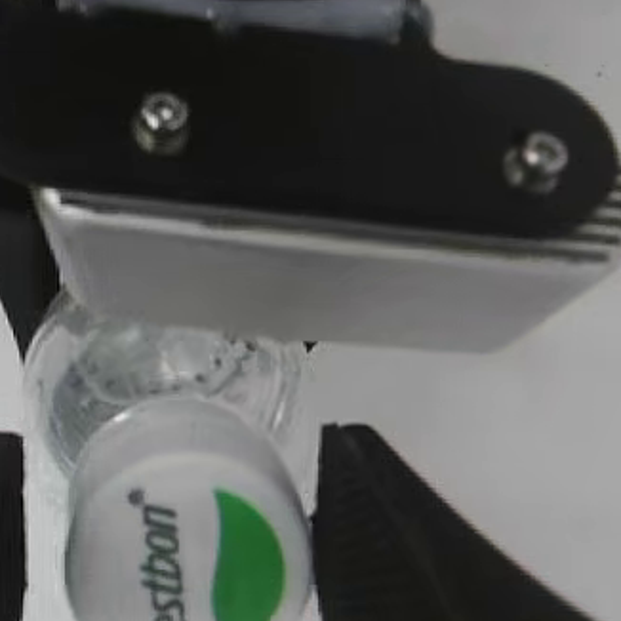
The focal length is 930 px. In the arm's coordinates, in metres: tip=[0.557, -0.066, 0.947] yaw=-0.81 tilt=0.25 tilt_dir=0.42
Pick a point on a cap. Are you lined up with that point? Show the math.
Cap: pixel (183, 543)
Where the gripper would land: (174, 502)
Offset right in the image ≈ 0.000 m
Offset up in the image ≈ -0.001 m
Image right, in the arm's axes = (cos(yaw), sin(yaw)) = (cos(-0.81), sin(-0.81)) = (0.689, -0.724)
Image up, in the arm's axes = (-sin(yaw), cos(yaw)) = (0.724, 0.689)
Move = offset right · image right + offset up · image up = 0.000 · (0.689, -0.724) + (-0.001) · (0.724, 0.689) = (-0.001, -0.001) m
New position = tip + move = (0.557, -0.066) + (-0.001, -0.001) = (0.556, -0.067) m
Distance to move = √((-0.001)² + (-0.001)²) = 0.001 m
Lined up (within 0.02 m)? 0.001 < 0.02, so yes
